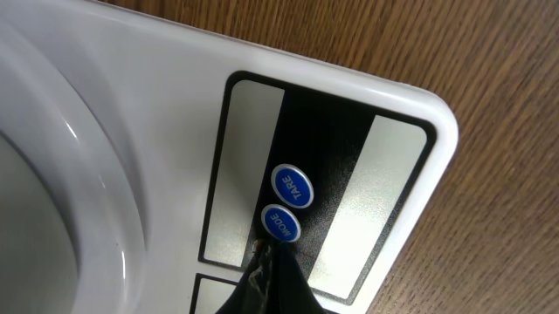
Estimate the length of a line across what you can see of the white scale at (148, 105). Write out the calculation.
Physical size ≈ 11.5 cm
Opposite edges: (20, 157), (451, 157)
Size in the image = 451 - 20 = 431 px
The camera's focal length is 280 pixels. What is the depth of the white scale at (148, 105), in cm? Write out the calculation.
Distance = focal length · physical size / size in the image = 280 · 11.5 / 431 = 7.5 cm
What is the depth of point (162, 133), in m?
0.084
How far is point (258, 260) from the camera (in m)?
0.078
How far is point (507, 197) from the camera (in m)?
0.086
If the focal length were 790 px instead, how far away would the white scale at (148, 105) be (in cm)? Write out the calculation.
Distance = focal length · physical size / size in the image = 790 · 11.5 / 431 = 21.1 cm
